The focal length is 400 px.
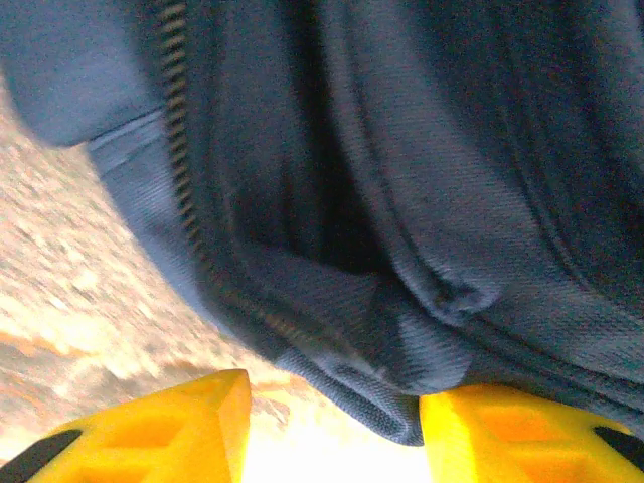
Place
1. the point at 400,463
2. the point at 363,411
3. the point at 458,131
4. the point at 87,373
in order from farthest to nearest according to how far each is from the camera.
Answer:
the point at 400,463 → the point at 87,373 → the point at 363,411 → the point at 458,131

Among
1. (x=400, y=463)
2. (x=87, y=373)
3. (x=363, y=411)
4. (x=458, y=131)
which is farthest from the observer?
(x=400, y=463)

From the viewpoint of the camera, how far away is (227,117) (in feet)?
0.207

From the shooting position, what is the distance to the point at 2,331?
0.103m

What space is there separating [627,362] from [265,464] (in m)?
0.100

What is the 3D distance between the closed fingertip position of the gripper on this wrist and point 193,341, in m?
0.046

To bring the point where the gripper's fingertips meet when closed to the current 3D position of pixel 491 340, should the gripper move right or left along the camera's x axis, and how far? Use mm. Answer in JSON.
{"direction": "right", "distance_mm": 27}

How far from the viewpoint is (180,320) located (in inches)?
4.48

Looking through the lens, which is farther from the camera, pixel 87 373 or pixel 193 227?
pixel 87 373

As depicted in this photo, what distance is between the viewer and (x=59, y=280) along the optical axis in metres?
0.106

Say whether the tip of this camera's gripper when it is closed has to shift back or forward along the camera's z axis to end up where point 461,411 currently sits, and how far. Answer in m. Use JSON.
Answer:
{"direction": "back", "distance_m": 0.024}

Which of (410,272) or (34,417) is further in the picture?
(34,417)

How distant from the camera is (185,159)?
0.062 metres

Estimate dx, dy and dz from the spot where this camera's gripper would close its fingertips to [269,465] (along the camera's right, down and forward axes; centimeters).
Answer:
(-1.9, 3.3, 2.7)

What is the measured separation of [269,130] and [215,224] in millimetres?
19

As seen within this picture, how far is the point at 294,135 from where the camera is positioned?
7.0cm

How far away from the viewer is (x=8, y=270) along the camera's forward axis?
10.3 centimetres

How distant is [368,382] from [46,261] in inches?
3.59

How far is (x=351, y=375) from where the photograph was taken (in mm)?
77

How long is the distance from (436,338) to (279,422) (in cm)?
7.3

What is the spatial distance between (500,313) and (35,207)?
0.381 feet

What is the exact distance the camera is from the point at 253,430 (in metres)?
0.119

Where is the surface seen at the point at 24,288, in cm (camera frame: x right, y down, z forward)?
(-8.1, 1.2, 10.4)

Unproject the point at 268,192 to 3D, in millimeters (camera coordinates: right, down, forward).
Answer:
(-10, -9, 70)

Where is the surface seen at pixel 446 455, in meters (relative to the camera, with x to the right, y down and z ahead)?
(0.022, 0.040, 0.073)

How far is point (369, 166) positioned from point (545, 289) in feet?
0.114
